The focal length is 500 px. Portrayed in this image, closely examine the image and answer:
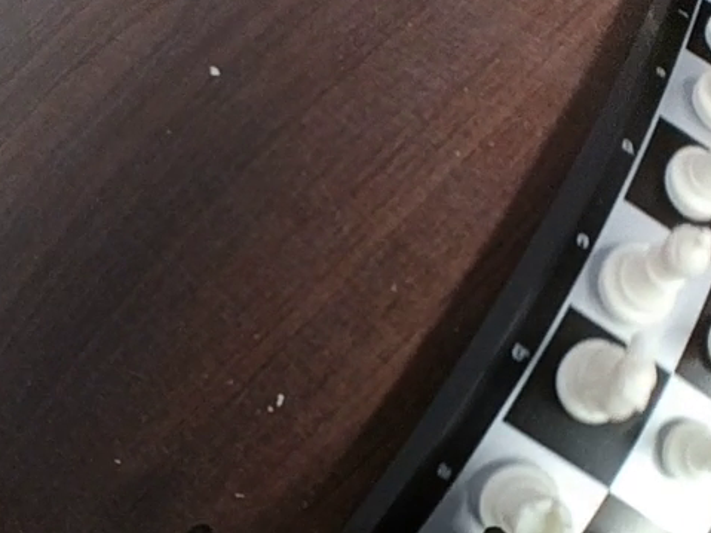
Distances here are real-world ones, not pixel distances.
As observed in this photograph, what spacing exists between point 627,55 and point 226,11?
0.145m

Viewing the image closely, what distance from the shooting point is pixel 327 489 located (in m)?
0.121

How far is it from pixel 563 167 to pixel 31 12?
0.251 metres

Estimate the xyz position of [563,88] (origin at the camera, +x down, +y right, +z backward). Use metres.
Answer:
(-0.057, 0.066, -0.143)

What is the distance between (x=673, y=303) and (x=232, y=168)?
129 millimetres

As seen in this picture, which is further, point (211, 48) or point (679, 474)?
point (211, 48)

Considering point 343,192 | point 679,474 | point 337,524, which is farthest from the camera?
point 343,192

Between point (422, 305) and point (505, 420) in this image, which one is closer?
point (505, 420)

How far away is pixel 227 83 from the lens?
0.159 meters

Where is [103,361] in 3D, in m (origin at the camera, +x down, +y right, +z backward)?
(0.029, -0.078, -0.138)

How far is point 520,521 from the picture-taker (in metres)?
0.098

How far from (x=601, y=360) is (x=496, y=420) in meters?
0.029

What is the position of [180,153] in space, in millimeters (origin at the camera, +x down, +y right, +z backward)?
(-37, -57, -154)

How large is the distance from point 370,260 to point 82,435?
0.104 metres

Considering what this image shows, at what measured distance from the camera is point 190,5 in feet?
0.571

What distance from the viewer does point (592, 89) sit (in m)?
0.141

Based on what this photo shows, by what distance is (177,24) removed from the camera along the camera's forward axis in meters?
0.172

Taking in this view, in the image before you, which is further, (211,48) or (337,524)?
(211,48)

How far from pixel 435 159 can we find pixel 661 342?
0.079 metres

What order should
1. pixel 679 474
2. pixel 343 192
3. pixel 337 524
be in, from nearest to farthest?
pixel 679 474
pixel 337 524
pixel 343 192

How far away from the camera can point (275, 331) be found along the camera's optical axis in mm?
134

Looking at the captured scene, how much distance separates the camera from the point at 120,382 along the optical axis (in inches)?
5.34

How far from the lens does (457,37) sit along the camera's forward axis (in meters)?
0.152
